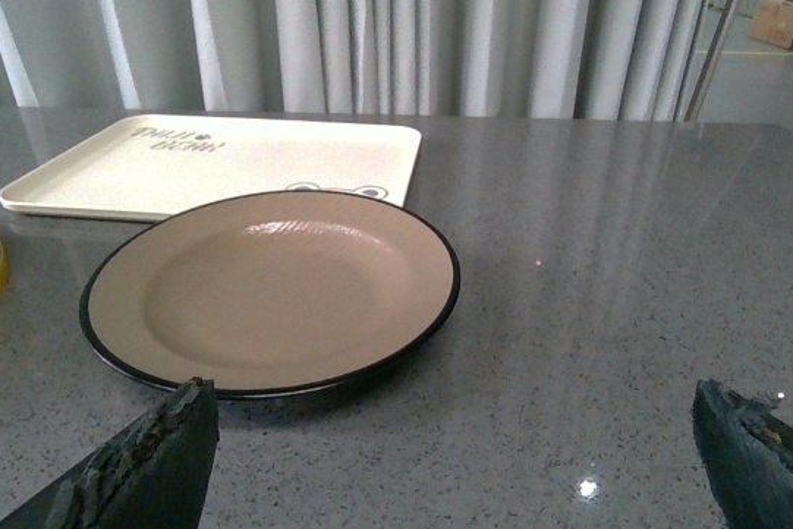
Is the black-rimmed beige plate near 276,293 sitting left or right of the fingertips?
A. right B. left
B
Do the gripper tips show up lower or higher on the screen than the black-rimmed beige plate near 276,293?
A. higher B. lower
B
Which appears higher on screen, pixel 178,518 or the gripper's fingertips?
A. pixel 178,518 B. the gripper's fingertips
B
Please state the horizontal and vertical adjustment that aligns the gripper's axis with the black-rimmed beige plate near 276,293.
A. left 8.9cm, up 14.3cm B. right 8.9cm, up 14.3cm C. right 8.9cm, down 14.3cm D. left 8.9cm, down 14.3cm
D
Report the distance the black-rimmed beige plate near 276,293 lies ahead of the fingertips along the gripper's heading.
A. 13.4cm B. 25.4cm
B
